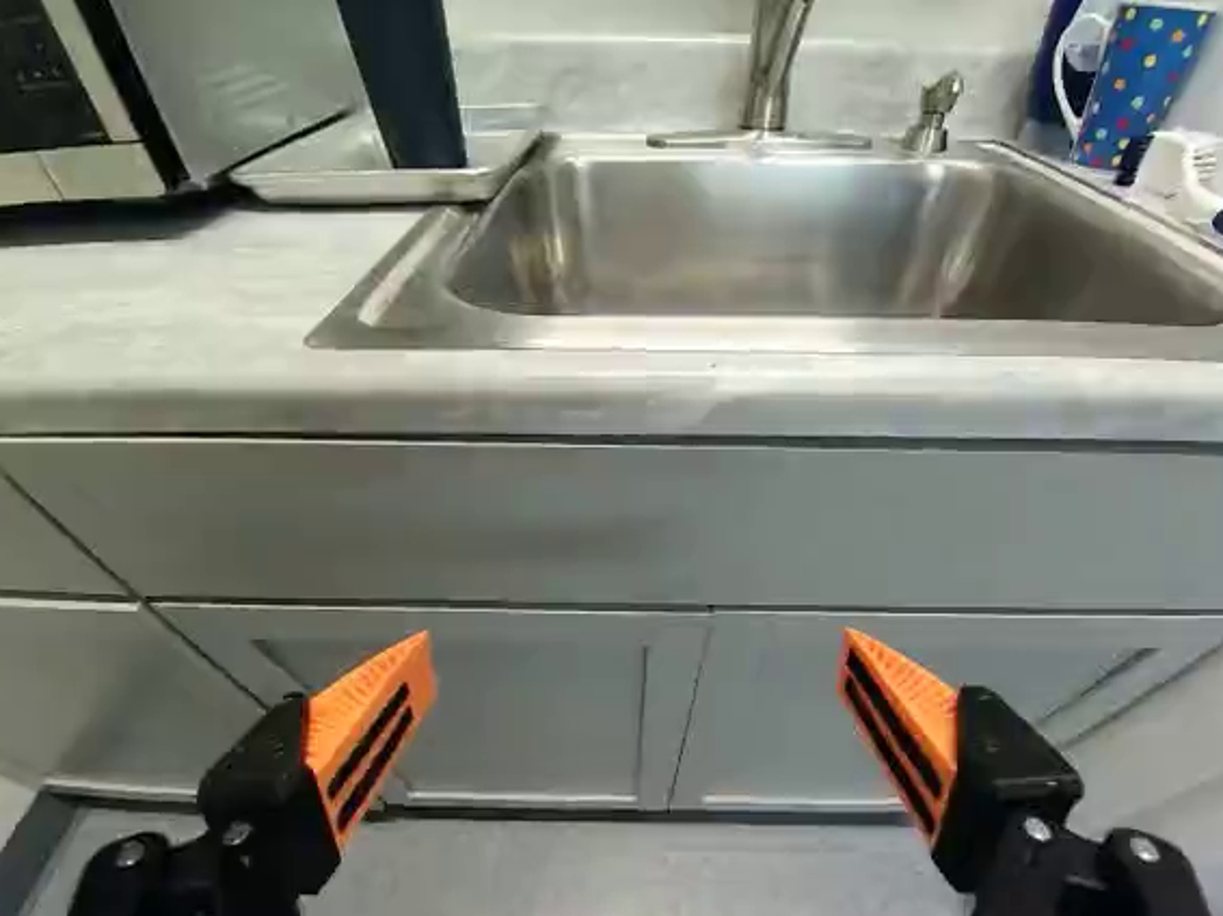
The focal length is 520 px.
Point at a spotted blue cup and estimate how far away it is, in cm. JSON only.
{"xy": [1139, 83], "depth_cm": 48.8}
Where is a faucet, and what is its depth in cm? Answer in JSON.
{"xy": [772, 57], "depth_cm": 58.9}
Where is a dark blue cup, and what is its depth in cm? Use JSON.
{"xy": [400, 74], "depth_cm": 42.7}
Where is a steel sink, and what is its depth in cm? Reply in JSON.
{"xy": [785, 238], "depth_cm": 62.0}
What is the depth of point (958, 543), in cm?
34.0
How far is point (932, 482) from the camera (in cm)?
30.0
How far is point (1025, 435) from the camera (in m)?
0.274
